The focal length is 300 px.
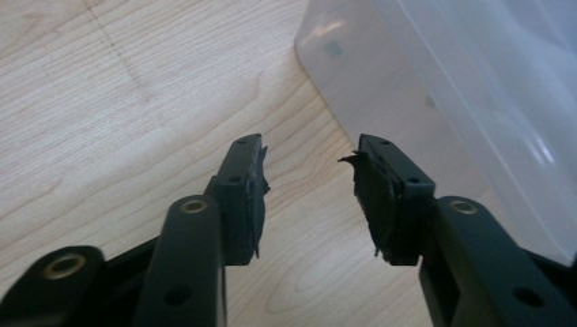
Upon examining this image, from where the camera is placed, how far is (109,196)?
0.171 meters

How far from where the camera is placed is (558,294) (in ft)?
0.163

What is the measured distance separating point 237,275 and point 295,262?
0.037 m

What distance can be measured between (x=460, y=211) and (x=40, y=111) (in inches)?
8.44

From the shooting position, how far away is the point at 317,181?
0.197 metres

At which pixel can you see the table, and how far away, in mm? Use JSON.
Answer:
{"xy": [123, 102], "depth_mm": 180}

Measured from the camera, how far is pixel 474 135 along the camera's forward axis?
0.368 feet

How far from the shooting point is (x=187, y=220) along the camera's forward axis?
0.070 m

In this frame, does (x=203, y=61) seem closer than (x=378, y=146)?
No

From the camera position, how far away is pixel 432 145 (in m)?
0.144

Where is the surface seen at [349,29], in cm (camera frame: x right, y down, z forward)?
(3.0, -6.7, 14.6)

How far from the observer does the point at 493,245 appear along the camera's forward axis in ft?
0.198

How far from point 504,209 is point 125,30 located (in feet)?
0.741

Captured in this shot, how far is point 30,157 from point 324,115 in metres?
0.178

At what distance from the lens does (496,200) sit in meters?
0.119

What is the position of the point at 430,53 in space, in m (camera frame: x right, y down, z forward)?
(0.053, -0.041, 0.110)

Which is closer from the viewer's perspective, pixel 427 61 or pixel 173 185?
pixel 427 61

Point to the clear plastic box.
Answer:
[470,87]

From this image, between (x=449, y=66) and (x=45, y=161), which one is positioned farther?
(x=45, y=161)
